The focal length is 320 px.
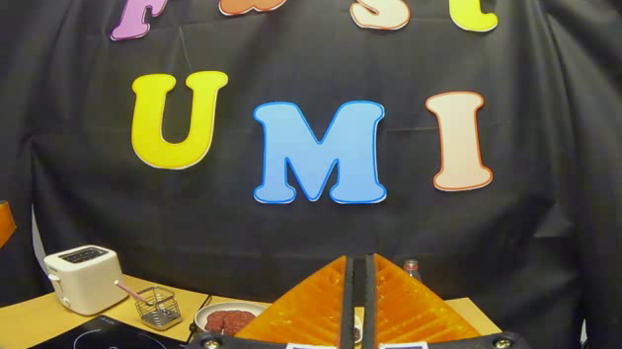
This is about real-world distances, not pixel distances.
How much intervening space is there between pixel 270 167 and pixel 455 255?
0.58 meters

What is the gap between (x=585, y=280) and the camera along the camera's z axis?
1.883 ft

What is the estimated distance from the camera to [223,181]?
0.87 metres

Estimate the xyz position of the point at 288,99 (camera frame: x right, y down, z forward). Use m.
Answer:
(-0.064, -0.231, 0.844)

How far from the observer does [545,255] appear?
702 millimetres

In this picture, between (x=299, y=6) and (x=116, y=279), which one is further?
(x=299, y=6)

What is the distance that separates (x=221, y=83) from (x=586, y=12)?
1112mm

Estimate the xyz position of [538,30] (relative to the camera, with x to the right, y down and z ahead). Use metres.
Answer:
(0.704, -0.491, 0.702)

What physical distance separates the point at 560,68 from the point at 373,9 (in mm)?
611

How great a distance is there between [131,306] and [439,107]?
107.7cm

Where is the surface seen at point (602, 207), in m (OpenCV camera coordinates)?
(0.701, 0.134, 0.535)

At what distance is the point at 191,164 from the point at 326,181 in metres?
0.39

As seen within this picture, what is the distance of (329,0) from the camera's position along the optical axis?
32.53 inches

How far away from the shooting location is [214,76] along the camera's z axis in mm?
865

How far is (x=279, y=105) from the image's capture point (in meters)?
0.85

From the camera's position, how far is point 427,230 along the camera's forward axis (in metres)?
0.81

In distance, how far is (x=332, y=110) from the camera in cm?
83.1

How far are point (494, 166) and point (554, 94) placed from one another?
12.20 inches

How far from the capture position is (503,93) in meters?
0.76
